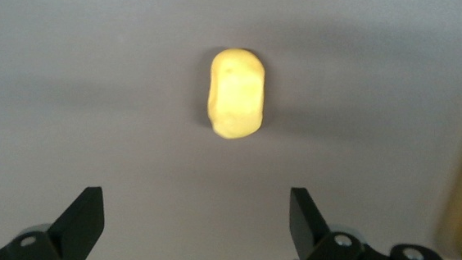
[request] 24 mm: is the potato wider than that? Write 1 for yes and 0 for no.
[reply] 1
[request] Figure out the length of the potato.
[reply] 83 mm
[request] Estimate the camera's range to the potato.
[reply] 283 mm
